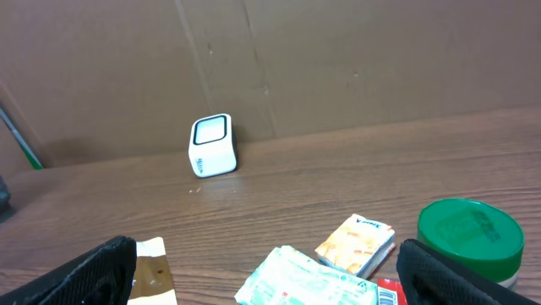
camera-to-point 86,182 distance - 68.6 centimetres
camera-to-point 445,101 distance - 53.7 centimetres
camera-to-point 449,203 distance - 22.8 centimetres
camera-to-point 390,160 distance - 45.6 centimetres
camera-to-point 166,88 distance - 66.5 centimetres
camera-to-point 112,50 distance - 65.0 centimetres
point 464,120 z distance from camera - 51.6 centimetres
